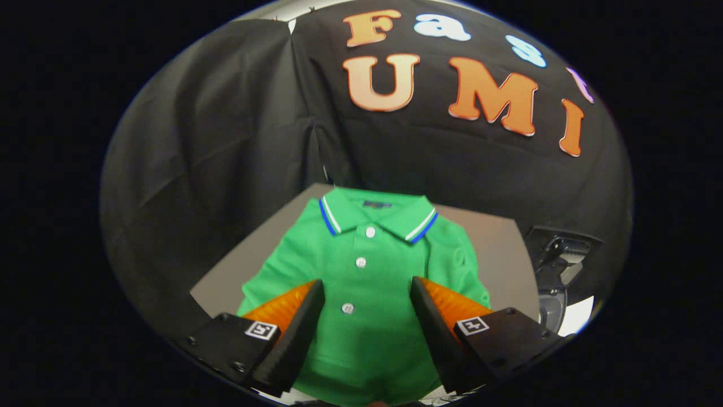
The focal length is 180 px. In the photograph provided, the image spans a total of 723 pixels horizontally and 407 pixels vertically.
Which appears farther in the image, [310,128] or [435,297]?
[310,128]

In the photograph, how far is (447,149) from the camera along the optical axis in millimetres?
747

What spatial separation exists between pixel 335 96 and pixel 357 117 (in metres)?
0.188

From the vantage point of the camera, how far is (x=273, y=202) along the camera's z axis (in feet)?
2.905

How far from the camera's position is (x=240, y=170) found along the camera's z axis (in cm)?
67.4

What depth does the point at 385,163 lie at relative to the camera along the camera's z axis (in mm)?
937

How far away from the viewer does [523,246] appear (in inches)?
8.91

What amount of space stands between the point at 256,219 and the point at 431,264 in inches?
35.15

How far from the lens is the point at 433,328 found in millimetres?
79

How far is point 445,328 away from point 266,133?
969mm

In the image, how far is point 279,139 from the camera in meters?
0.794

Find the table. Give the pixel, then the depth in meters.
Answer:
(502, 249), 0.230 meters

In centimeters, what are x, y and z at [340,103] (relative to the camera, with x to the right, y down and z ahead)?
(-13.4, -63.4, 79.9)

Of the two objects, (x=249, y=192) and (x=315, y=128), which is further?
(x=315, y=128)

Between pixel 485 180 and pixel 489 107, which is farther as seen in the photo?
pixel 485 180

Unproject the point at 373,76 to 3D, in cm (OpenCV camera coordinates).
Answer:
(2.9, -71.8, 63.7)

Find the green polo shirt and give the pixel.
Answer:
(367, 265)

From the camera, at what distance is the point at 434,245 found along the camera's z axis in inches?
7.40

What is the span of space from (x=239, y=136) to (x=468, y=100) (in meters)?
1.003
